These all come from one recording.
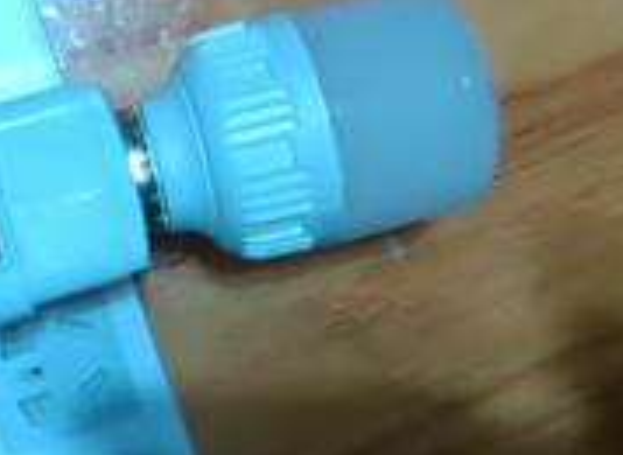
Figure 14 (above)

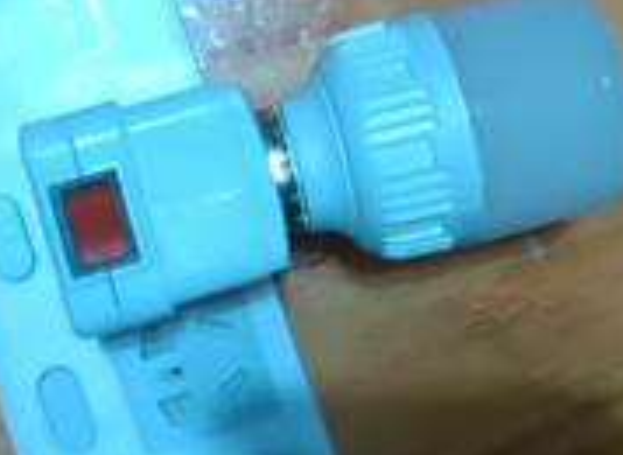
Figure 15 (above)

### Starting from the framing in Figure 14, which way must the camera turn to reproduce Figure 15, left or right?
Left

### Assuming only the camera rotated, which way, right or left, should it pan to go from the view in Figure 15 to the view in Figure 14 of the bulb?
Right

